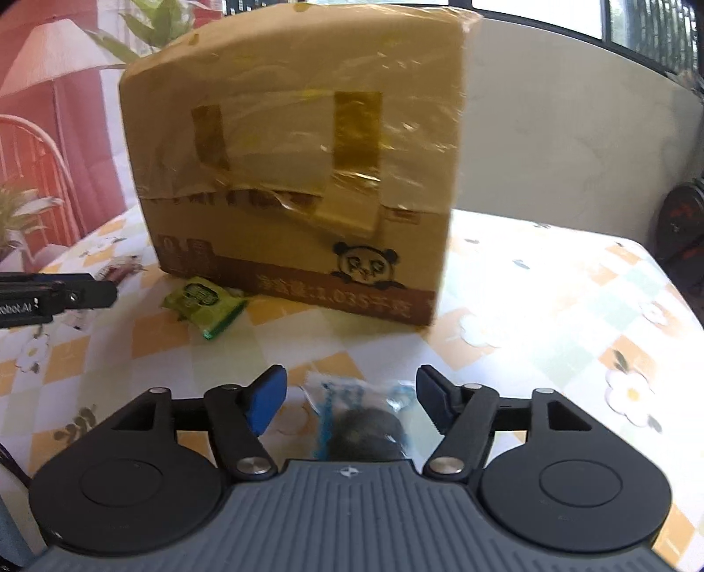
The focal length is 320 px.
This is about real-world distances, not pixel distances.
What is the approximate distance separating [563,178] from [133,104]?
1.586m

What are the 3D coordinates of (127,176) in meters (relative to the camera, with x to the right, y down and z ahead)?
(-0.463, -0.239, 0.543)

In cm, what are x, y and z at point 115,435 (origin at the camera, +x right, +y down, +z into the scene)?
(-5.3, 3.3, 5.5)

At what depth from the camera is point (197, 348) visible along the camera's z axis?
0.784 feet

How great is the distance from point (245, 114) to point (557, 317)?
0.299 meters

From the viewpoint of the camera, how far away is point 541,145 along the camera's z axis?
1166mm

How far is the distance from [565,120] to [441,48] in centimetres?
142.7

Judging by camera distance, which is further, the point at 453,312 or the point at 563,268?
the point at 563,268

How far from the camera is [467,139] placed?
1257 mm

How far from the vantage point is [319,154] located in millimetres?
191

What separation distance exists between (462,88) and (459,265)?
0.203 metres

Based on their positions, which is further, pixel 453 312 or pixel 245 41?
pixel 453 312

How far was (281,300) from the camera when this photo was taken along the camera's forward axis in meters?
0.286

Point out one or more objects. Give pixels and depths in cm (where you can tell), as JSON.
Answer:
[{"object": "red chair", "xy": [40, 176]}, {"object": "green snack packet", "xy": [205, 303], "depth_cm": 26.0}, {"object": "table", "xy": [550, 308], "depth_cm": 26.4}, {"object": "dark snack", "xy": [363, 429], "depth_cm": 12.1}]

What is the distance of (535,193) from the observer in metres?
1.301

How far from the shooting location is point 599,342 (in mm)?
221

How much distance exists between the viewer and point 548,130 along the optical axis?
3.662 feet
